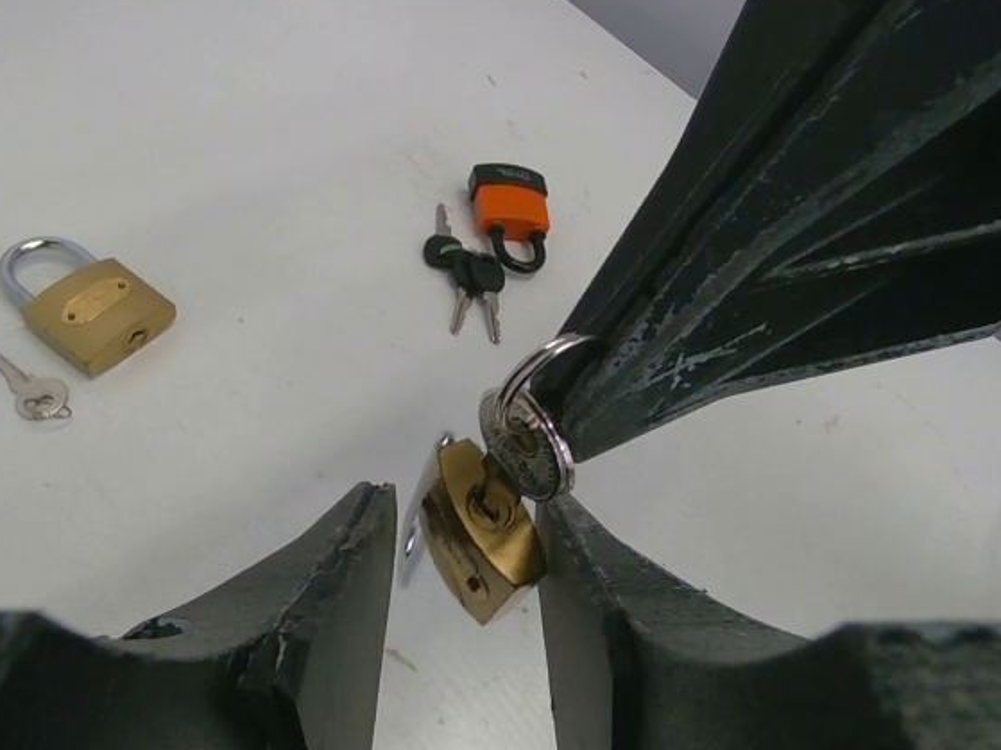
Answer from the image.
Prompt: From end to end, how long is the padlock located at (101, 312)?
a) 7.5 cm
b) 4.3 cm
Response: a

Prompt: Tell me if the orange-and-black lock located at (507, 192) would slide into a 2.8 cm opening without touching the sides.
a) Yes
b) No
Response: b

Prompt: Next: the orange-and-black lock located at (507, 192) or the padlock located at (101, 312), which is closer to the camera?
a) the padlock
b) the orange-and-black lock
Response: a

